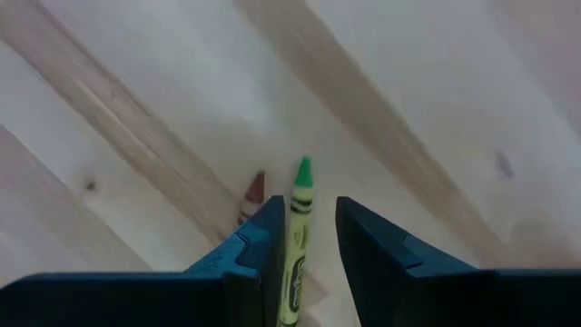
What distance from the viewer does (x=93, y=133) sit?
13.4 cm

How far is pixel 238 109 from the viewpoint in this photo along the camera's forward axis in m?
0.125

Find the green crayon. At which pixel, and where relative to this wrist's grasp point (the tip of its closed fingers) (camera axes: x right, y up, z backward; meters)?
(298, 237), offset (-0.006, -0.015, -0.022)

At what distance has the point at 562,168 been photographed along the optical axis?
0.117 metres

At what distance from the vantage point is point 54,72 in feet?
0.422

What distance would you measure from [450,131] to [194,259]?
13.0 cm

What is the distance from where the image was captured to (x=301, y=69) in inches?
4.64

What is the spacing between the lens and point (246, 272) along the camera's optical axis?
5.6cm

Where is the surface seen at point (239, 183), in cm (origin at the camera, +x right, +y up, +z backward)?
(-2.2, -1.0, -13.3)

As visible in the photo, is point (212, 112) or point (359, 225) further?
point (212, 112)

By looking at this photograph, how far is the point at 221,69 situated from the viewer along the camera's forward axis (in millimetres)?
121

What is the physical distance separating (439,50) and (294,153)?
6.8cm

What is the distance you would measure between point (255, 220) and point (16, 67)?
0.133 metres

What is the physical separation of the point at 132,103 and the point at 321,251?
0.354 ft

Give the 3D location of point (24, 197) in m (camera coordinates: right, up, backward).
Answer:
(-0.132, -0.018, -0.147)

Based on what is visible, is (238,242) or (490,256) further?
(490,256)

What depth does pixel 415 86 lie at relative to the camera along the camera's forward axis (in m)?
0.115

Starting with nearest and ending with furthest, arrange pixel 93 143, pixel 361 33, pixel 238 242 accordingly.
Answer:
pixel 238 242 → pixel 361 33 → pixel 93 143
